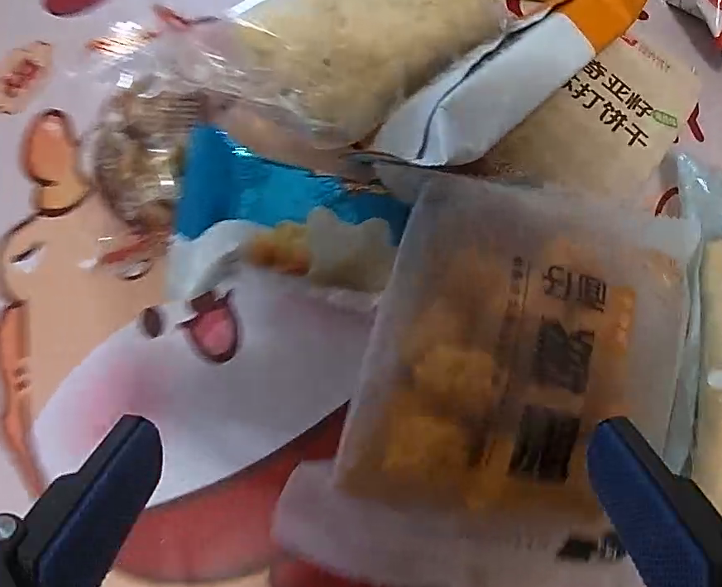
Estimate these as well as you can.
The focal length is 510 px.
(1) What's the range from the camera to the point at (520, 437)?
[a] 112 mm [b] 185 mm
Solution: [a] 112 mm
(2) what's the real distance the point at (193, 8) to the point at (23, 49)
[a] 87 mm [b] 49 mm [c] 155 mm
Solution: [a] 87 mm
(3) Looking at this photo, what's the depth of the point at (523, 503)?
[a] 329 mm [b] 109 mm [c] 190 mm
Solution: [b] 109 mm
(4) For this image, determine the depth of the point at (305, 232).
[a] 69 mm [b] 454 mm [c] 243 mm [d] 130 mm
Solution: [d] 130 mm
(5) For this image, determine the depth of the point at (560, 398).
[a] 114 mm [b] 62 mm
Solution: [a] 114 mm
